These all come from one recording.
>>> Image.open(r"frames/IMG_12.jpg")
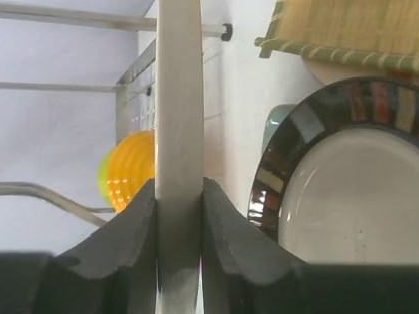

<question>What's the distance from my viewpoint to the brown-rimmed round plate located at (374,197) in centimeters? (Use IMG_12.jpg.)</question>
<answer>26.7</answer>
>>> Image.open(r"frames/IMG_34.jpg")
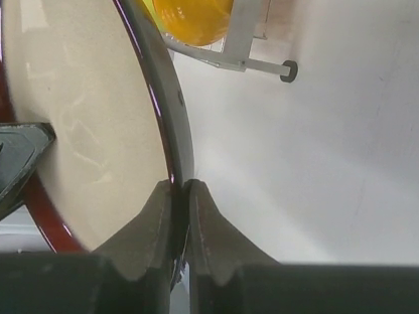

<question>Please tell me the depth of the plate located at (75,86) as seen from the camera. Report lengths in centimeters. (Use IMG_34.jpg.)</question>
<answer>19.1</answer>
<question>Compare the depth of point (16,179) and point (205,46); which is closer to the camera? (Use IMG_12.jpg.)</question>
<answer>point (205,46)</answer>
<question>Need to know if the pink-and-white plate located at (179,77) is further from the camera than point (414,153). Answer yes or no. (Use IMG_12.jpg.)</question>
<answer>no</answer>
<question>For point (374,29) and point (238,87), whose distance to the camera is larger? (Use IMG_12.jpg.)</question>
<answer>point (238,87)</answer>
